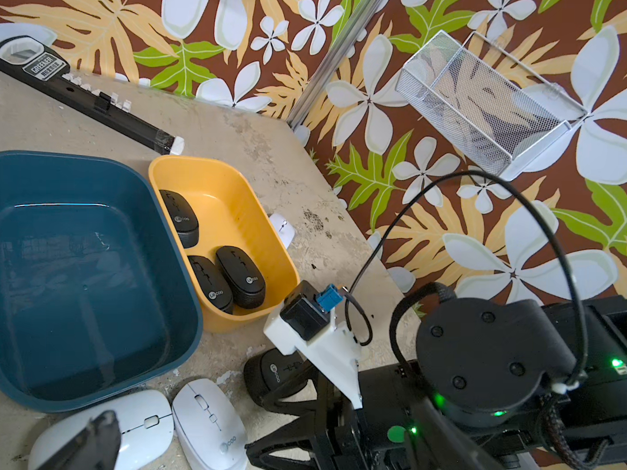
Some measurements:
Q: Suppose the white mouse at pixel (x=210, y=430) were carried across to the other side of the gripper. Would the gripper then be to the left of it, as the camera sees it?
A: Yes.
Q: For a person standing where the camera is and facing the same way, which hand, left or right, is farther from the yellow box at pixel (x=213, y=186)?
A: Right.
